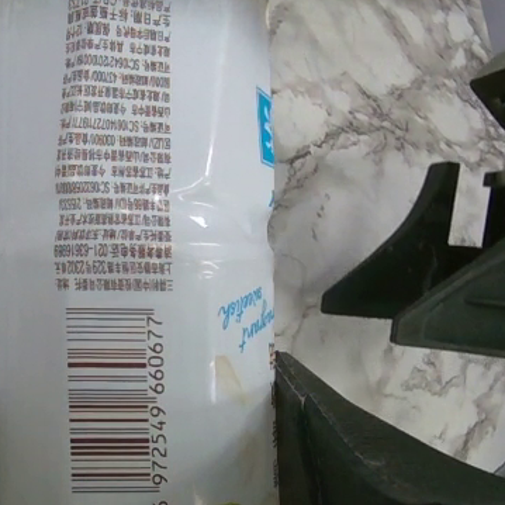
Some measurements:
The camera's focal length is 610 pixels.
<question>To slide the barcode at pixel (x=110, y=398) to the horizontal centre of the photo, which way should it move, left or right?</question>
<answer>right</answer>
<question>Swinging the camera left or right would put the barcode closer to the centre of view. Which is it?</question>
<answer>left</answer>
